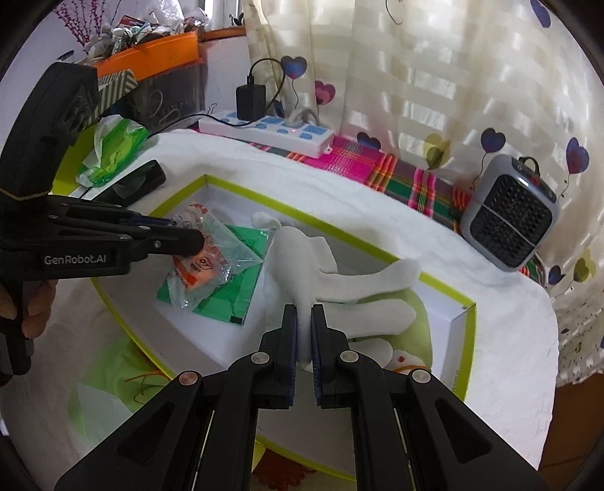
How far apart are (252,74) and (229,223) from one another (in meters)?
0.311

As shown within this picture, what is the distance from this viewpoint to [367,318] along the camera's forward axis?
121mm

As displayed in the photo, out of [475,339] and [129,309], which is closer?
[475,339]

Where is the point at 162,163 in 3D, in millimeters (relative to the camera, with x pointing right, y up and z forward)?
(-203, 132, 280)

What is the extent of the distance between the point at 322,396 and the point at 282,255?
0.076 meters

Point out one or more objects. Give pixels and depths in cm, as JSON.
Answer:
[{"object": "white fabric glove", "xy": [302, 260], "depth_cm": 12.2}, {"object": "box", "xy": [466, 302], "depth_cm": 15.0}]

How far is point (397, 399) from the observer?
2.44 inches

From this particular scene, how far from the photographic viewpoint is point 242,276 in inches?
6.75

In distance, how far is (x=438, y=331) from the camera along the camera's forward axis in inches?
6.43

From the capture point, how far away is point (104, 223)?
9.2 centimetres

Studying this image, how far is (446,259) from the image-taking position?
22.6cm

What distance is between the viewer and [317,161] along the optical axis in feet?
1.086

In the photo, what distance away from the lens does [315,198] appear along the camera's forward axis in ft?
0.842

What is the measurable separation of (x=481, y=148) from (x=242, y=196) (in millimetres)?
352

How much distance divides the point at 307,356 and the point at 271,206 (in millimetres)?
131

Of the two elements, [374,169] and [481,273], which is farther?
[374,169]

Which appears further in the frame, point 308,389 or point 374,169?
point 374,169

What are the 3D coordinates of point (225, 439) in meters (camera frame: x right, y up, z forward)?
(-0.018, -0.045, 0.041)
